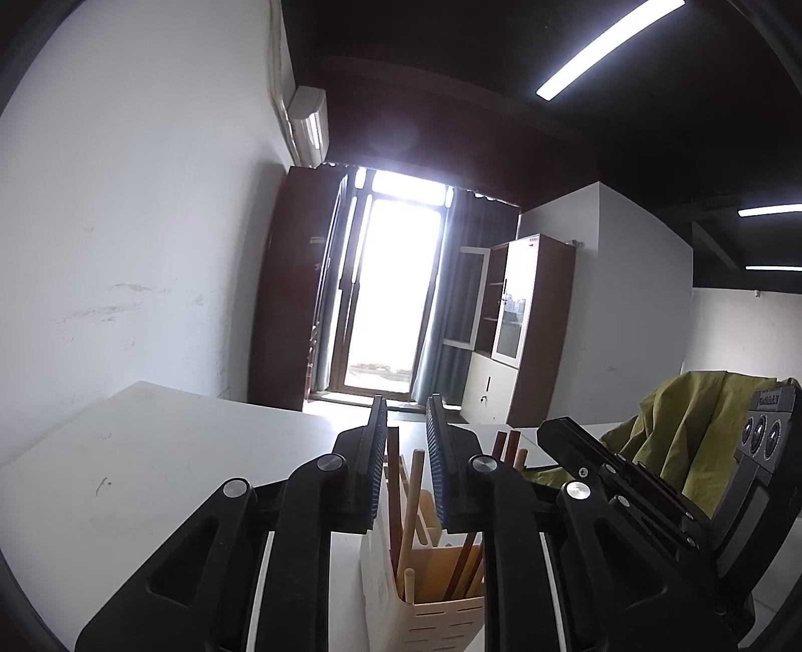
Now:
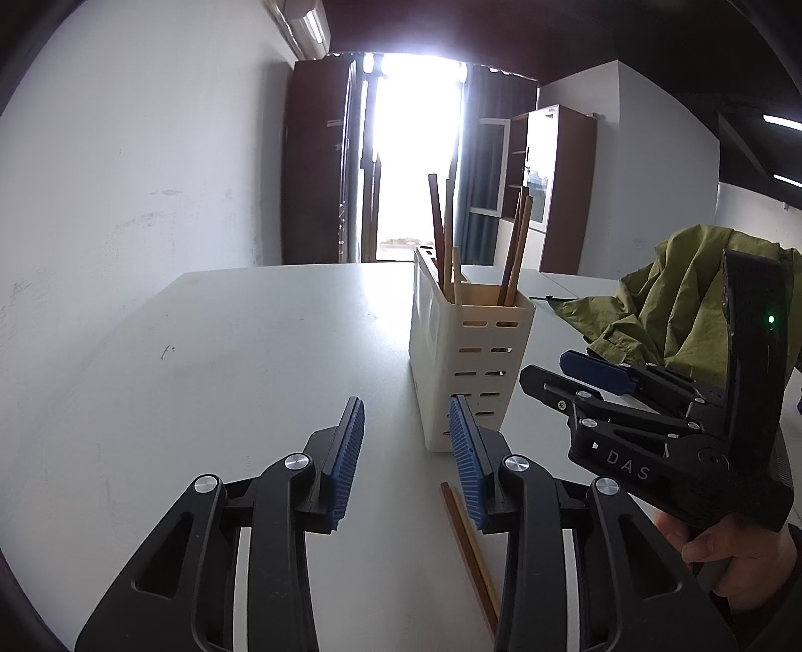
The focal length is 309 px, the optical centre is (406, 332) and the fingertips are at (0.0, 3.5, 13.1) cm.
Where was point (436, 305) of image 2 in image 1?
[386, 586]
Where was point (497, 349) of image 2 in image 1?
[454, 625]
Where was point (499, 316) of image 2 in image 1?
[458, 605]
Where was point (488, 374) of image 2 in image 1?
[443, 639]
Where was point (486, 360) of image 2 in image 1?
[441, 633]
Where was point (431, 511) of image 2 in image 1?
out of view
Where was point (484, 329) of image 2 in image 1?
[440, 617]
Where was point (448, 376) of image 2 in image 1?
[397, 643]
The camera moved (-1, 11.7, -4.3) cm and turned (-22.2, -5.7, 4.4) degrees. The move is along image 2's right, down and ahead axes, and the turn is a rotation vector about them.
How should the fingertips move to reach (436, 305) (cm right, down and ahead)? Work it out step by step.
Same point in image 1: (386, 586)
Lens distortion: too large to triangulate
Depth ≈ 25.3 cm
Right of the camera = (x - centre x) × depth / focal length = (436 - 406) × 25.3 / 309 = 2.5 cm
Down from the camera = (y - centre y) × depth / focal length = (305 - 332) × 25.3 / 309 = -2.2 cm
Offset = (right, down, depth) - fingertips = (2.5, -2.2, 25.3) - (0.0, 3.5, 13.1) = (2.5, -5.7, 12.2) cm
Would closing now pinch that exact spot? no
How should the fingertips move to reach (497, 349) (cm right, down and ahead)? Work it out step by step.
Same point in image 1: (454, 625)
Lens distortion: too large to triangulate
Depth ≈ 24.2 cm
Right of the camera ≈ 7.3 cm
Down from the camera ≈ 1.3 cm
Offset = (right, down, depth) - fingertips = (7.3, 1.3, 24.2) - (0.0, 3.5, 13.1) = (7.3, -2.2, 11.1) cm
Would closing now pinch that exact spot? no
